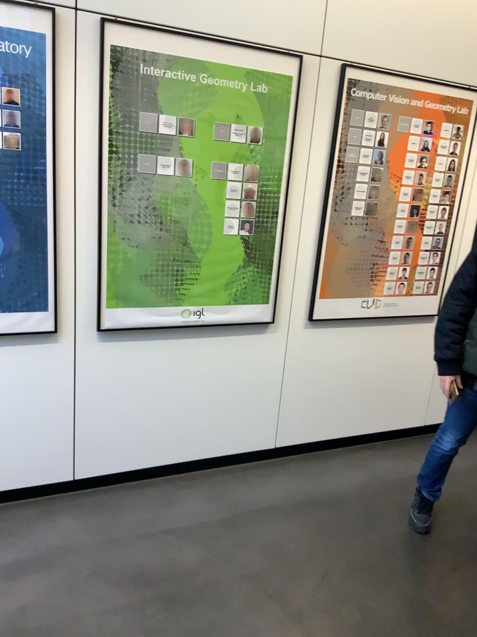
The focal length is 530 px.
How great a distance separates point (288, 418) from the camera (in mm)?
3055

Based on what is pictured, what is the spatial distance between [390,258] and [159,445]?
5.38 feet

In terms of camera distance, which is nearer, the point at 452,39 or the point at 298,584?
the point at 298,584

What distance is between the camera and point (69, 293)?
7.70 ft

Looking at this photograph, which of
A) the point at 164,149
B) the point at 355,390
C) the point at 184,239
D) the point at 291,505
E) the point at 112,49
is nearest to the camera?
the point at 112,49

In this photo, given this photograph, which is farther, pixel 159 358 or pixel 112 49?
pixel 159 358

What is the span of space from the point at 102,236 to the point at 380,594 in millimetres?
1897

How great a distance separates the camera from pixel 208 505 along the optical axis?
2.61 metres

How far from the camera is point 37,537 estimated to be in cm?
228

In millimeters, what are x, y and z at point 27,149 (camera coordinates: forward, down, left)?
(2094, -640, 831)

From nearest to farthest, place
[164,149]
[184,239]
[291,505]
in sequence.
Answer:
[164,149]
[184,239]
[291,505]

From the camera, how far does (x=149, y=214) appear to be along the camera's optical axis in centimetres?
238

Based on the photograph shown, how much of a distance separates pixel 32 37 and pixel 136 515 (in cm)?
207

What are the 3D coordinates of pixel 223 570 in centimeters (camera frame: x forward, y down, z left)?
(219, 107, 6)

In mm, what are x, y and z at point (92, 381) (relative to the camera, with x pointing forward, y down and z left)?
(2504, 327, 689)

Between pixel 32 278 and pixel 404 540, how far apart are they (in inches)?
81.3

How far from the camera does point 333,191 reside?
9.01 feet

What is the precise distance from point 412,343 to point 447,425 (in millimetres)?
981

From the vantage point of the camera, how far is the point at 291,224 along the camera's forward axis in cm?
269

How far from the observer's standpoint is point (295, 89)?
2.50 metres

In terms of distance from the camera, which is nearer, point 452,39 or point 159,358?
point 159,358

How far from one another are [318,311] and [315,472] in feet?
3.00

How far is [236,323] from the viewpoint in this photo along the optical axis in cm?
272
